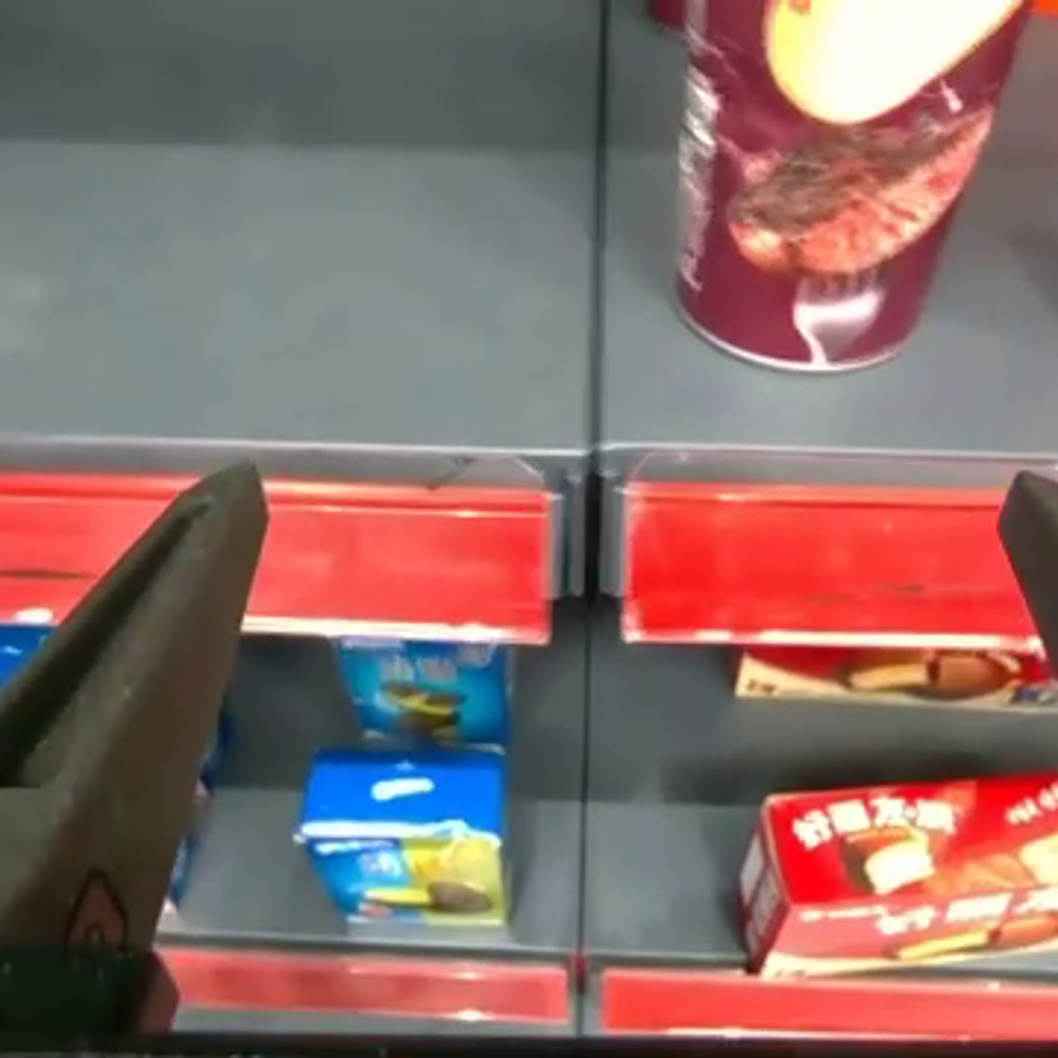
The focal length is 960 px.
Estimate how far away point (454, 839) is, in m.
0.466
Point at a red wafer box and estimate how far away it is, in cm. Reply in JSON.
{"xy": [933, 871], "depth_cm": 46.2}
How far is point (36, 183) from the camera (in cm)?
30.5
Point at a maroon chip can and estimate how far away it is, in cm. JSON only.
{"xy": [841, 86], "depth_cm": 19.1}
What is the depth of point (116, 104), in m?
0.333
